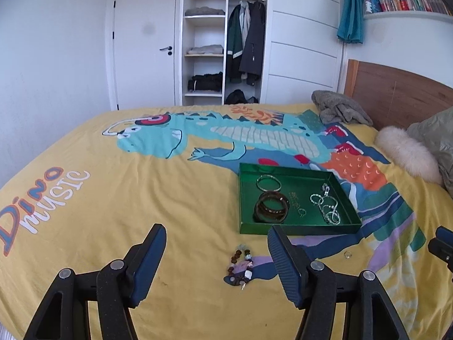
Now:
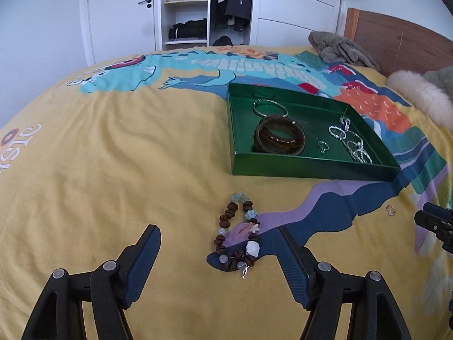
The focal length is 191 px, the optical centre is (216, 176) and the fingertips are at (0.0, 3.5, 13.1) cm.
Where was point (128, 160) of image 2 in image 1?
[174, 220]
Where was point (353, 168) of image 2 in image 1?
[321, 228]
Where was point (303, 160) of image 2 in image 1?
[282, 226]
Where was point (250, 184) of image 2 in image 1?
[250, 239]
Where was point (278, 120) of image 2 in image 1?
[271, 197]
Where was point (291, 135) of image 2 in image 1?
[279, 206]
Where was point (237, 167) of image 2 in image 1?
[242, 229]
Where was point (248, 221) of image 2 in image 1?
[246, 260]
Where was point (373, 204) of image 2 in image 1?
[333, 251]
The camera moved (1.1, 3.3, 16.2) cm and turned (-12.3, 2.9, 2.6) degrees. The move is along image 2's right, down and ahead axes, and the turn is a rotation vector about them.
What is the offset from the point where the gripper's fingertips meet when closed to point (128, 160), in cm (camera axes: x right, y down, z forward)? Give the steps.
In image 1: (174, 220)
Lens distortion: too large to triangulate
Estimated depth ≈ 23.7 cm
Right of the camera ≈ -11.9 cm
Down from the camera ≈ -2.2 cm
Offset = (right, down, depth) − fingertips = (-11.9, -2.2, 23.7) − (0.0, 3.5, 13.1) = (-11.9, -5.7, 10.6) cm
Between the fingers? no
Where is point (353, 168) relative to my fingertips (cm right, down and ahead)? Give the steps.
In image 1: (321, 228)
Lens distortion: too large to triangulate
Estimated depth ≈ 21.3 cm
Right of the camera ≈ 18.7 cm
Down from the camera ≈ -1.2 cm
Offset = (right, down, depth) − fingertips = (18.7, -1.2, 21.3) − (0.0, 3.5, 13.1) = (18.7, -4.7, 8.2) cm
Between the fingers? no
